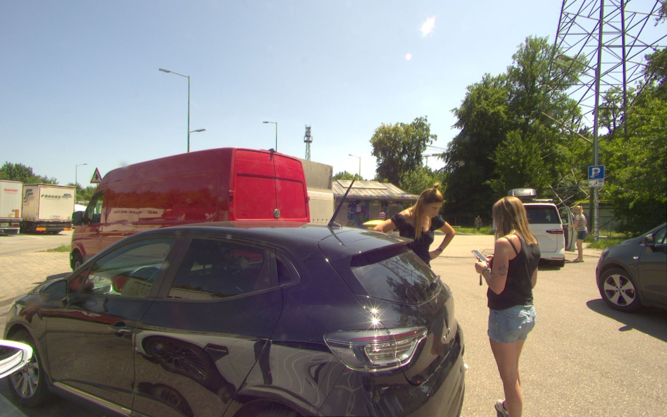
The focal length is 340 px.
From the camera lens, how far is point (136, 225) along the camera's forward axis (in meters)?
6.30

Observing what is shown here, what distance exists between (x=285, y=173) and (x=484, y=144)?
53055 millimetres

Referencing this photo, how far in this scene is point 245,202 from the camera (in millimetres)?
5056

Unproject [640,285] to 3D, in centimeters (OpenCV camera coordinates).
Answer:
(446, 98, 496)

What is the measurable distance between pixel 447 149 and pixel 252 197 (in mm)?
52211

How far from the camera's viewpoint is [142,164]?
21.6ft

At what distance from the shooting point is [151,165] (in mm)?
6300

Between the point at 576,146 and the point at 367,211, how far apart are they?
40975mm

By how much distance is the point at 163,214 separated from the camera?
5.83 metres

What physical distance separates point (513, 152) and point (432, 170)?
35.4 meters

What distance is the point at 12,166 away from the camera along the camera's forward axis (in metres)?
66.5

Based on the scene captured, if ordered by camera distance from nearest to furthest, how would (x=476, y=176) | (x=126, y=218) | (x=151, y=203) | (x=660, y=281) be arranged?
1. (x=660, y=281)
2. (x=151, y=203)
3. (x=126, y=218)
4. (x=476, y=176)

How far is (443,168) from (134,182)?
53601 mm

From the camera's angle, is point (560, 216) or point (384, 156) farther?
point (384, 156)

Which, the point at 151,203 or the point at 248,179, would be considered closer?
the point at 248,179

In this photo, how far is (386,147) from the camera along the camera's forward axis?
61.8 metres

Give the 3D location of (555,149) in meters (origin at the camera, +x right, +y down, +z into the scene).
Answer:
(31.20, -8.82, 48.10)

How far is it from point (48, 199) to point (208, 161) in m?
30.8

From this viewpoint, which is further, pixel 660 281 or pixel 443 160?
pixel 443 160

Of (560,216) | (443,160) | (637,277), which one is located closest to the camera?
(637,277)

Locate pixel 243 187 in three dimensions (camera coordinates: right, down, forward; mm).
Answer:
(-1339, -385, 5048)

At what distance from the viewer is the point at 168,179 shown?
5911mm

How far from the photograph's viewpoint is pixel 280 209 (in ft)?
18.3
